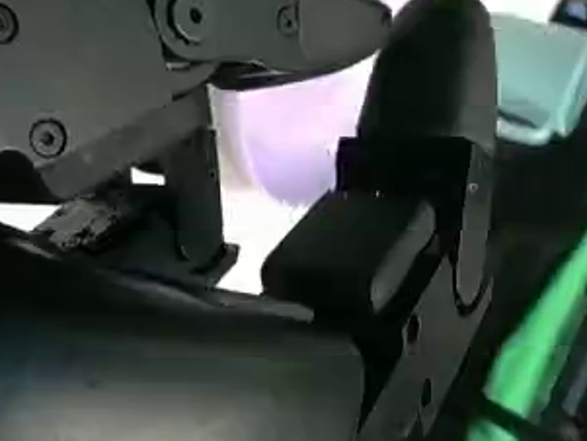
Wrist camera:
Now determine: the point at (541, 80) or the surface at (570, 268), which is farther from the camera? Reply in plain English.
Given the point at (541, 80) and the surface at (570, 268), the farther one from the lens is the surface at (570, 268).
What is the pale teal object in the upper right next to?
It is next to the dark, rounded upright finger of the gripper.
Check the photo: how much farther is the surface at (502, 422) than the surface at (494, 18)? Reply in plain English.
Depth-wise, the surface at (502, 422) exceeds the surface at (494, 18) by 30.2 cm.
Does the surface at (233, 188) appear deeper in the image than the surface at (558, 8)? Return a boolean.
False
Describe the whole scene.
Dark gripper parts with visible screws fill much of the view, and a smooth dark shape covers the lower left. Behind them is a bright white area with a blurry pale purple object. On the right are a pale teal object at the top and a bright green strip lower down, against a dark background.
Give me the depth of the surface at (291, 180). Reply in plain English.
The surface at (291, 180) is at a depth of 39.1 cm.
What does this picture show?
It shows a close-up of dark robot gripper parts, with a blurry pale purple object and a bright green strip behind them.
